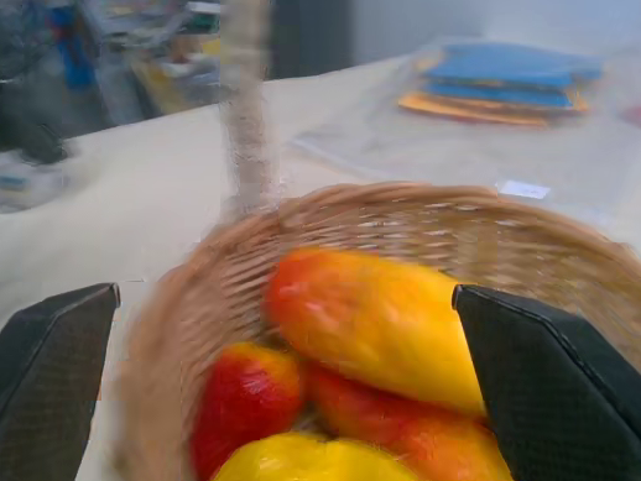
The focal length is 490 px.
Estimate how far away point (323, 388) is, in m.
0.220
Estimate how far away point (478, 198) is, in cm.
22.6
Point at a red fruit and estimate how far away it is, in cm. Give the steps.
Location: (249, 397)
Endpoints: (192, 433), (296, 362)
Size in the image = √((296 − 192)² + (433 − 362)²) = 126 px
Real size ≈ 5.5 cm
Distance = focal length × real size ÷ size in the image = 490 × 5.5 ÷ 126 = 21.4 cm
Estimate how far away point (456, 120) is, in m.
0.548
